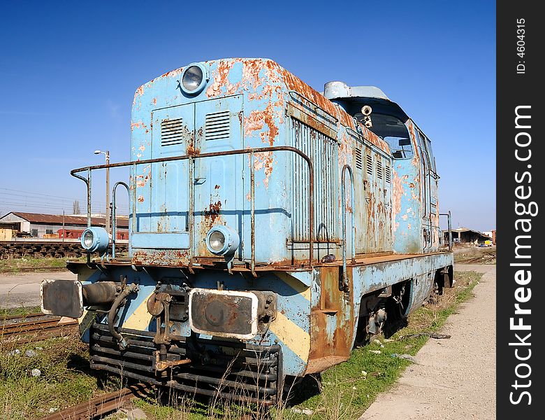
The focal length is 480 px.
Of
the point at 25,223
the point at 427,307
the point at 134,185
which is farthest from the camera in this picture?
the point at 25,223

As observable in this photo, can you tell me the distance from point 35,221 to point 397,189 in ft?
128

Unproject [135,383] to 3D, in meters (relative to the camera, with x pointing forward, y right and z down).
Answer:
(4.61, -1.32, 1.67)

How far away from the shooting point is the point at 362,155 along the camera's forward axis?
6273 mm

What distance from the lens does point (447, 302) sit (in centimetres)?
1082

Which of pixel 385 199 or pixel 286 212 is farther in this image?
pixel 385 199

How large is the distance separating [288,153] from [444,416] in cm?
266

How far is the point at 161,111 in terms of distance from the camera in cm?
472

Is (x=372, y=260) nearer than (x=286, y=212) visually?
No

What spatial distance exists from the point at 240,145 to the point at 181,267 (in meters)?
1.20

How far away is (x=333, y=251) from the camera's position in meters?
5.19

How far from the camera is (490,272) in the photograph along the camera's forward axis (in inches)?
901

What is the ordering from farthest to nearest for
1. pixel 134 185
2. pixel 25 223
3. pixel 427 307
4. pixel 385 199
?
pixel 25 223, pixel 427 307, pixel 385 199, pixel 134 185

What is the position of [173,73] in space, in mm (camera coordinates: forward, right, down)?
(4688, -972, -1336)

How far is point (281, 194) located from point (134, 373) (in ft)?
6.69

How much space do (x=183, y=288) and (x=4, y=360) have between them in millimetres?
2278

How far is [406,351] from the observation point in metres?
6.35

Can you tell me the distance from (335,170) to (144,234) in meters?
2.17

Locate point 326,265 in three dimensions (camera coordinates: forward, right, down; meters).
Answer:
(4.03, 0.46, 0.47)

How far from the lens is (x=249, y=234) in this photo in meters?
4.18

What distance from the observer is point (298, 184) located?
4.44 m

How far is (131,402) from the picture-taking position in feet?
13.9

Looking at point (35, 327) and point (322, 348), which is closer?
point (322, 348)
